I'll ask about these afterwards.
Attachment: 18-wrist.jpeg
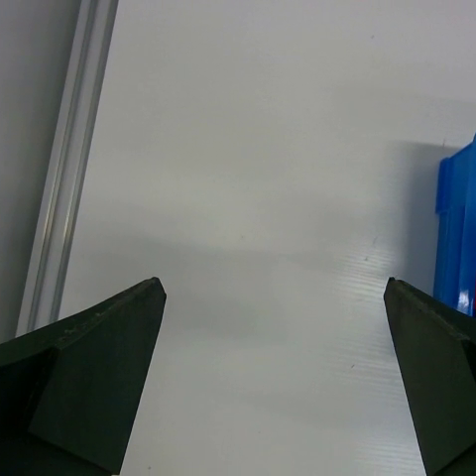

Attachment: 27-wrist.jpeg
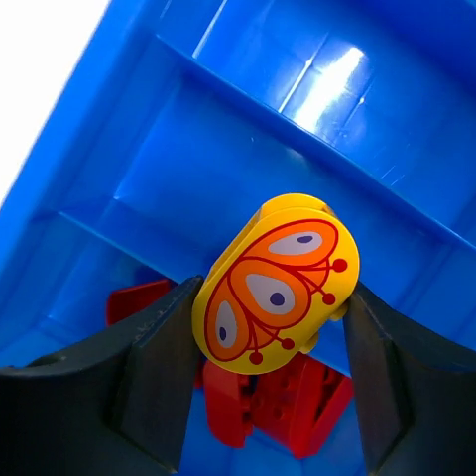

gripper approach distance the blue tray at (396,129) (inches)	4.2
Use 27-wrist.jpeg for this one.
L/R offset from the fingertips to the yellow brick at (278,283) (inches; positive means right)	0.1
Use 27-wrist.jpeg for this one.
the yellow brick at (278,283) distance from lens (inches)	4.8
